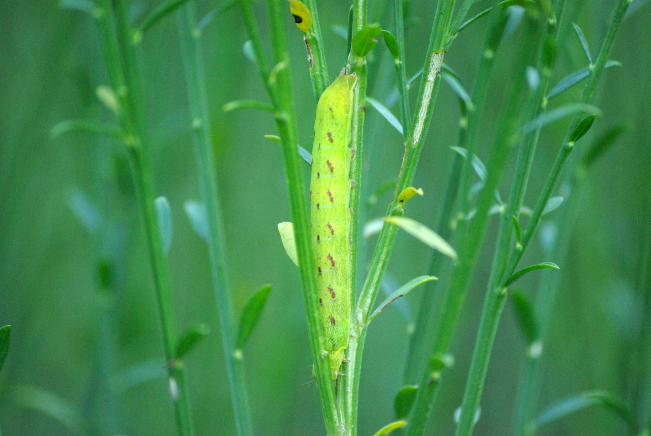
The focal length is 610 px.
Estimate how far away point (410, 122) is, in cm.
6.8
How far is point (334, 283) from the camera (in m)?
0.07
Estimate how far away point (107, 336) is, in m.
0.12
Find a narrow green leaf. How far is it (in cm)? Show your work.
Position in the image: (584, 403)
Edges: (538, 415), (627, 407)
Span in pixels = sqrt((627 - 538)**2 + (415 - 407)**2) = 89 px
True span ~ 1.4 cm
Depth = focal length * true span / span in pixels = 610 * 1.4 / 89 = 9.6 cm
